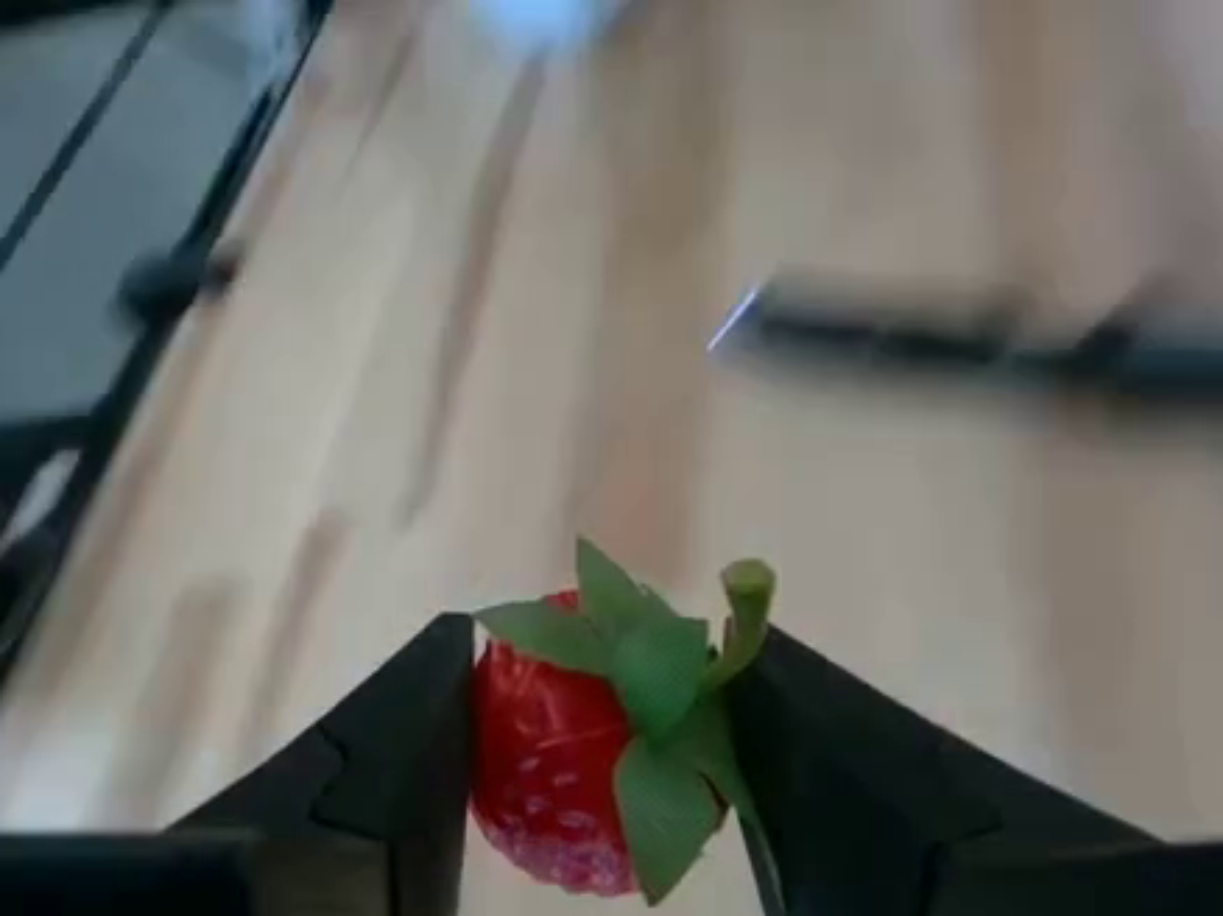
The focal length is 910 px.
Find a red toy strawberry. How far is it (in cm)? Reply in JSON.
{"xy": [610, 777], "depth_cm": 8.9}
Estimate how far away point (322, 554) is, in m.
0.31
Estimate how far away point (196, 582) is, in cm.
31.9
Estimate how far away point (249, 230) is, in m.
0.42
